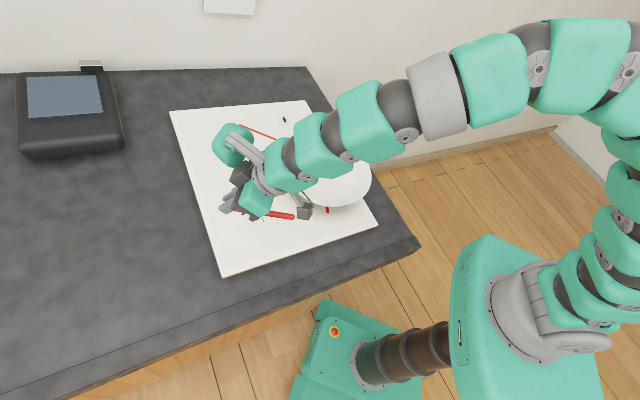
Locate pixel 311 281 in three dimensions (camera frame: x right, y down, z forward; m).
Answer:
(-0.020, 0.193, 0.716)

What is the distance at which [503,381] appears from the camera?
547 mm

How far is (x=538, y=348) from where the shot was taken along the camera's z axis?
55.7 centimetres

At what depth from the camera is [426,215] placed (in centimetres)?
220.5

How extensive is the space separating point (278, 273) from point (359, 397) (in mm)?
885

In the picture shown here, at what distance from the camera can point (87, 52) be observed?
2.731 feet

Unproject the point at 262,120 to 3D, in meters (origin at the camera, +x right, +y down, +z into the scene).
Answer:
(-0.180, -0.249, 0.946)

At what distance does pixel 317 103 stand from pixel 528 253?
79.0cm

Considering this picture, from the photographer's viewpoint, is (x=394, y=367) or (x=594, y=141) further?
(x=594, y=141)

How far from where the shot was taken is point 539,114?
113.83 inches

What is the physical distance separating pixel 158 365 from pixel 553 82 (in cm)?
119.4

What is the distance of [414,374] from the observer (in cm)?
97.0

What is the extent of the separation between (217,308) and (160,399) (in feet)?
3.084

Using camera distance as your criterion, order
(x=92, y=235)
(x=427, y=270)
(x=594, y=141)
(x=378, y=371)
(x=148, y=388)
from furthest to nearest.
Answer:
(x=594, y=141) → (x=427, y=270) → (x=148, y=388) → (x=378, y=371) → (x=92, y=235)

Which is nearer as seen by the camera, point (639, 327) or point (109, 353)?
point (109, 353)

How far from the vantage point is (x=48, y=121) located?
691 mm

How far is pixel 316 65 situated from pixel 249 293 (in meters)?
0.940

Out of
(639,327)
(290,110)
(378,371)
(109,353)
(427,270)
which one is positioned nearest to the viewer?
(109,353)

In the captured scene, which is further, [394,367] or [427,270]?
[427,270]

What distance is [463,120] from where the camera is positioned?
0.323 meters

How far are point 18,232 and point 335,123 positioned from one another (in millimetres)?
679

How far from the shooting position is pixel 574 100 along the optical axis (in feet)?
0.951

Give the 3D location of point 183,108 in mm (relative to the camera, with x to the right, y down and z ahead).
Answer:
(-406, -272, 899)
